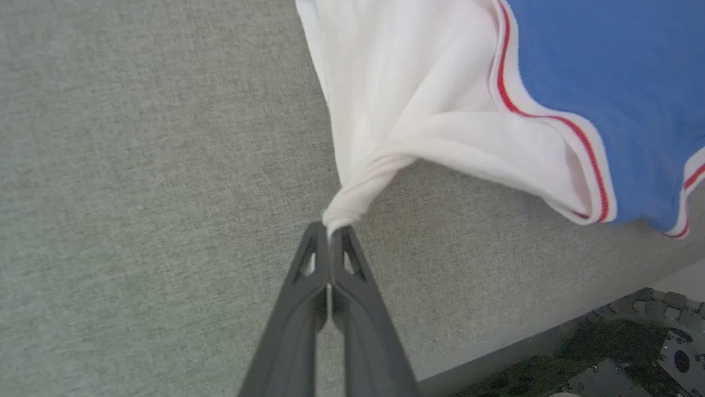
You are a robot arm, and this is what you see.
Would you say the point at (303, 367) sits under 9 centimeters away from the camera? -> yep
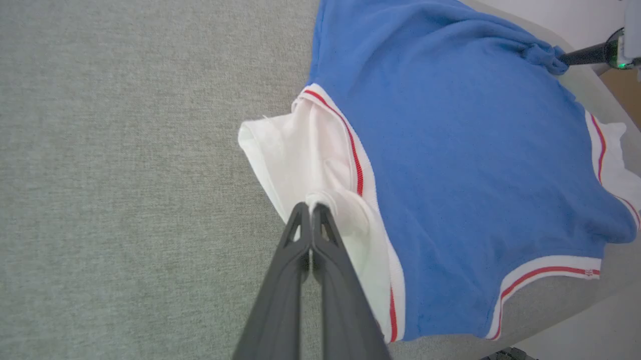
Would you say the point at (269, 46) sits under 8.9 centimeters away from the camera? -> nope
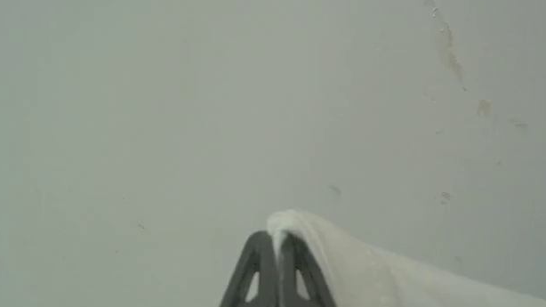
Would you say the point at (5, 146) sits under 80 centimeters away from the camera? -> yep
